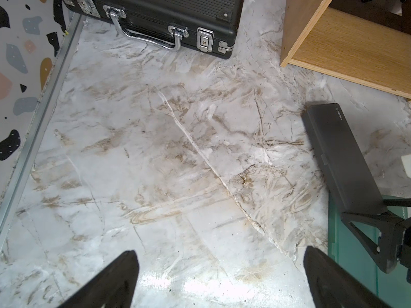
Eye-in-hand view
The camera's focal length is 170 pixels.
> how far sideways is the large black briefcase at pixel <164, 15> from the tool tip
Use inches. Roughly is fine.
left: 3 inches
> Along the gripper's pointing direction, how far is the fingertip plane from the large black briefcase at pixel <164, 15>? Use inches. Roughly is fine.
approximately 11 inches
